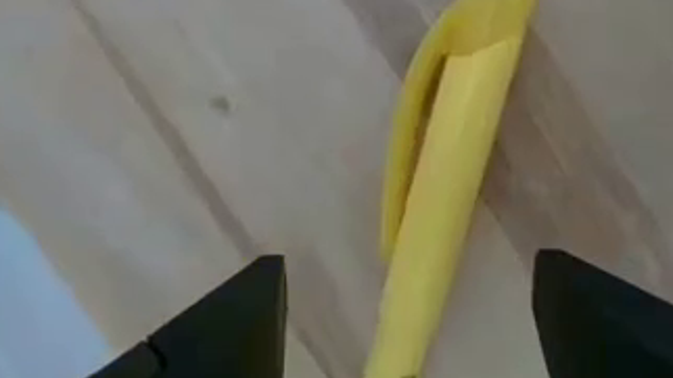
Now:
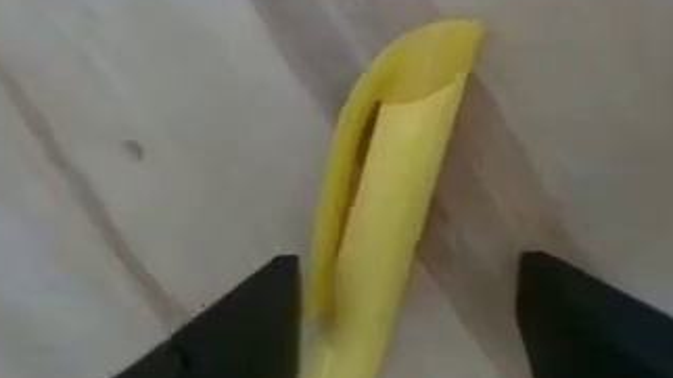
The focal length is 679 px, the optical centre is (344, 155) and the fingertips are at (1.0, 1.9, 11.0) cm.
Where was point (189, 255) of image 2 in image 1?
[272, 201]
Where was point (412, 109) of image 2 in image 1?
[470, 60]
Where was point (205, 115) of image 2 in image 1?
[285, 73]
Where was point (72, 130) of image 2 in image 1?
[168, 93]
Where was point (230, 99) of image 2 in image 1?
[307, 57]
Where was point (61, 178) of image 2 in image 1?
[159, 134]
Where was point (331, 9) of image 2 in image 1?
out of view
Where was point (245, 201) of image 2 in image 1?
[320, 148]
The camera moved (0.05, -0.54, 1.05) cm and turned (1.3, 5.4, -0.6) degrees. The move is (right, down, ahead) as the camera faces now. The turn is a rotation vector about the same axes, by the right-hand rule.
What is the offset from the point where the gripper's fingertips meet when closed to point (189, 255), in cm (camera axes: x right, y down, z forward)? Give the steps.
In image 1: (272, 201)
Lens distortion: small
Corrected for the turn = (272, 201) rotated by (-1.3, -5.4, 0.6) degrees = (206, 216)
Disparity in y = 216 - 255 = -39 px
Pixels from centre = 216 - 155 = 61 px
Depth = (focal length * move down - pixels from centre * move ahead) / disparity = (679 * (-0.54) - 61 * 1.05) / (-39) = (-366.66 - 64.05) / (-39) = -430.71 / (-39) = 11.0 cm
Right of the camera = (x - centre x) * depth / focal length = (189 - 344) * 11.0 / 679 = -2.5 cm
Down from the camera = (y - centre y) * depth / focal length = (255 - 155) * 11.0 / 679 = 1.6 cm
From the fingertips = (right, down, depth) - fingertips = (-2.5, 1.6, 11.0) - (1.0, 1.9, 11.0) = (-3.5, -0.3, 0.0) cm
Is that point where the fingertips would close? maybe
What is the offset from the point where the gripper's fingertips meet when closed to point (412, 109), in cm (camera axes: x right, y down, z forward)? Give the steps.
In image 1: (470, 60)
Lens distortion: small
Corrected for the turn = (470, 60) rotated by (-1.3, -5.4, 0.6) degrees = (405, 78)
Disparity in y = 78 - 109 = -31 px
Pixels from centre = 78 - 155 = -77 px
Depth = (focal length * move down - pixels from centre * move ahead) / disparity = (679 * (-0.54) - (-77) * 1.05) / (-31) = (-366.66 - (-80.85)) / (-31) = -285.81 / (-31) = 9.2 cm
Right of the camera = (x - centre x) * depth / focal length = (412 - 344) * 9.2 / 679 = 0.9 cm
Down from the camera = (y - centre y) * depth / focal length = (109 - 155) * 9.2 / 679 = -0.6 cm
From the fingertips = (right, down, depth) - fingertips = (0.9, -0.6, 9.2) - (1.0, 1.9, 11.0) = (-0.1, -2.5, -1.8) cm
Is that point where the fingertips would close? no
